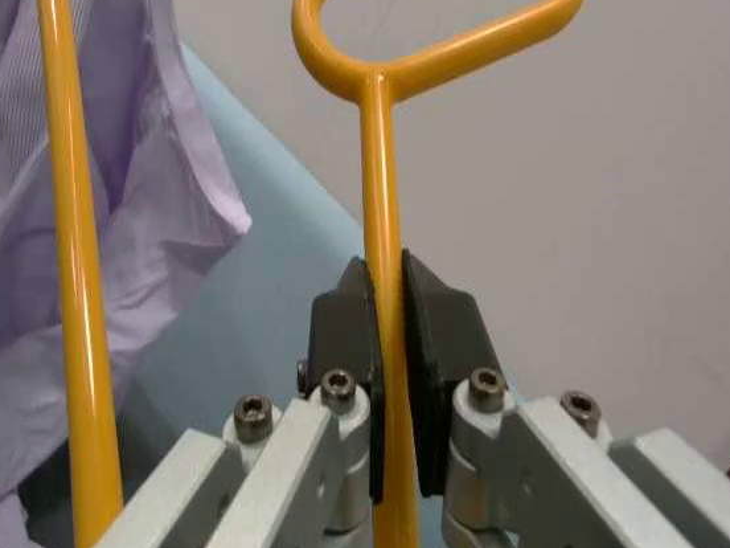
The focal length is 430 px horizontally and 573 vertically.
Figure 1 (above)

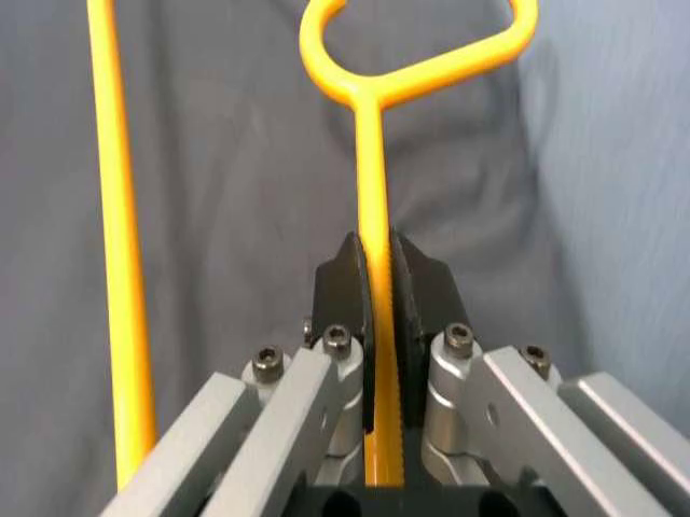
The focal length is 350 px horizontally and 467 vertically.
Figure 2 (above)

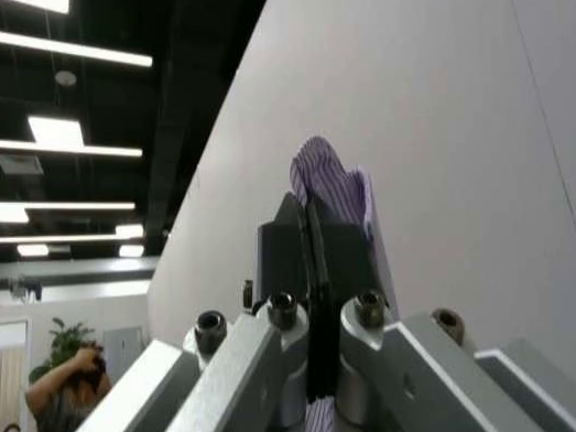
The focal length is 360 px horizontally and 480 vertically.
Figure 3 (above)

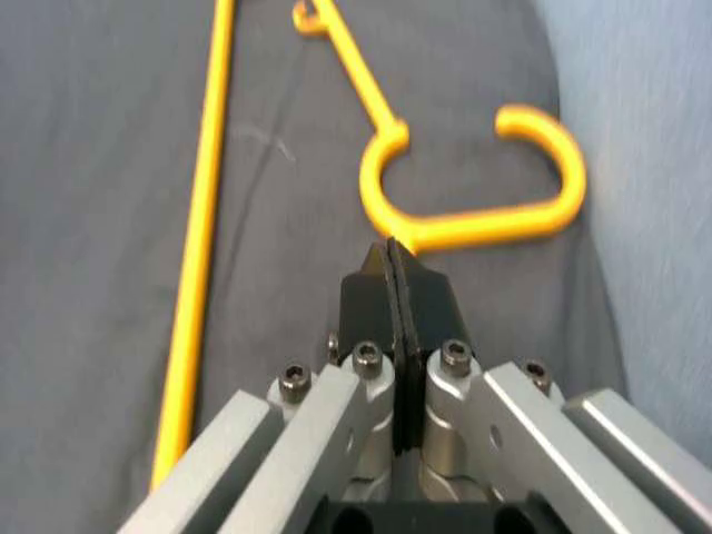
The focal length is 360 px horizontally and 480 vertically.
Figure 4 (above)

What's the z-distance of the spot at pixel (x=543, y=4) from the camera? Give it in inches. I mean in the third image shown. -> roughly 22.2 inches
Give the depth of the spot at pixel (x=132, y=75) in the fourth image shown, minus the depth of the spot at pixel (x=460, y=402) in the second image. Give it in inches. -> 6.3 inches
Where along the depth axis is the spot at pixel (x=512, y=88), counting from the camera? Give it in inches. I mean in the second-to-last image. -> roughly 23.6 inches
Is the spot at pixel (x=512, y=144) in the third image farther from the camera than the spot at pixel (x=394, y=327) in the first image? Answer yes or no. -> yes
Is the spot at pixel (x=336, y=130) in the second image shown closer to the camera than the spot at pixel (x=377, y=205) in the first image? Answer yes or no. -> no
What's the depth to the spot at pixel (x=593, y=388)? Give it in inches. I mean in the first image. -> roughly 26.0 inches
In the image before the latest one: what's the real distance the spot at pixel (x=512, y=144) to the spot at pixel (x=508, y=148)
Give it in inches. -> roughly 0.3 inches
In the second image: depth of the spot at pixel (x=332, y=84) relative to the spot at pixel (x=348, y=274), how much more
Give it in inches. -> roughly 1.6 inches
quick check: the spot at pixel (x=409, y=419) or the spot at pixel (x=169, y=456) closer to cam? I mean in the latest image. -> the spot at pixel (x=409, y=419)
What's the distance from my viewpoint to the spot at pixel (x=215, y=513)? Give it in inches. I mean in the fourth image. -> roughly 2.4 inches
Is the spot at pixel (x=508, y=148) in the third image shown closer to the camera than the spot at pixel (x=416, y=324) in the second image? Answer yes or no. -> no
